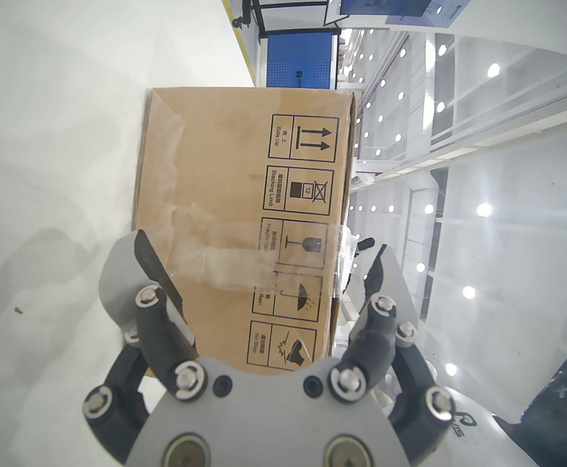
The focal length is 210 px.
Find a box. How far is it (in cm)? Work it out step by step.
Location: (245, 175)
Edge pixels: (134, 218), (339, 236)
Size in pixels = √((339 − 134)² + (236 − 218)²) = 206 px
Actual size ≈ 15.2 cm
Depth = focal length × actual size / size in pixels = 210 × 15.2 / 206 = 15.5 cm
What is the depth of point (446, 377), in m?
3.938
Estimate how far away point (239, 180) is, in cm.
15.5
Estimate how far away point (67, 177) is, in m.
0.106
